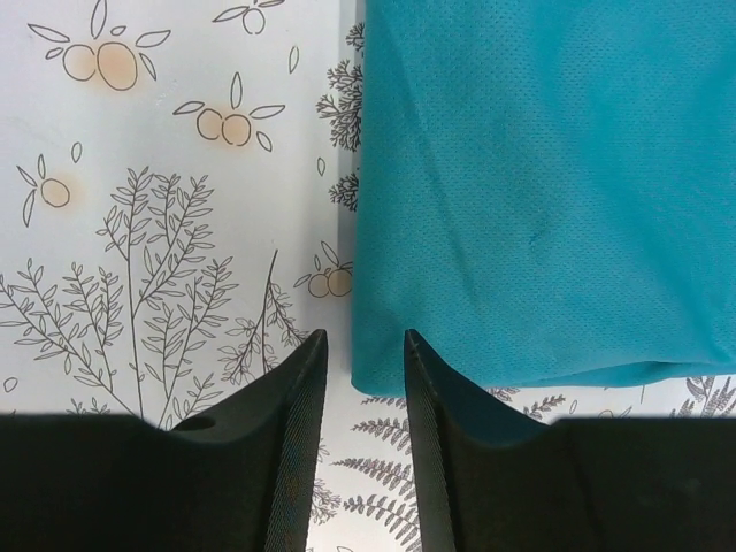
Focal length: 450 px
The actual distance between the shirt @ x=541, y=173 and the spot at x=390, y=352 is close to 0.08m.
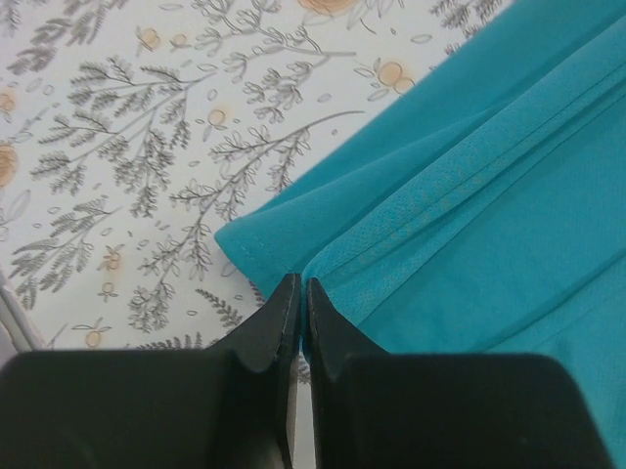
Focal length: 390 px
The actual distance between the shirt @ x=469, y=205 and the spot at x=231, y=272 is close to 0.12m.
